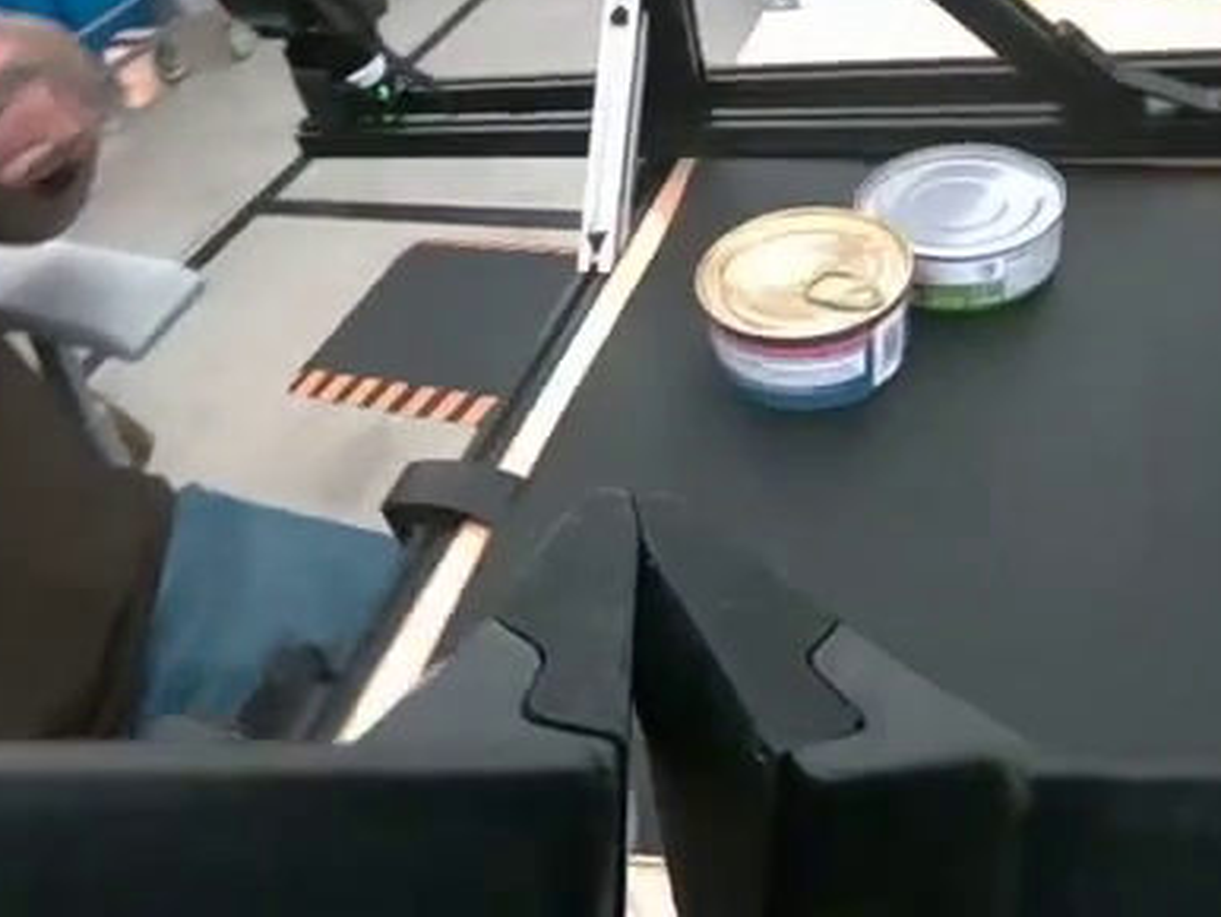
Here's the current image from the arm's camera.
<question>How wide does the can near (805, 279) measure?</question>
<answer>From the image, the width of the can near (805, 279) is estimated at 77 millimetres.</answer>
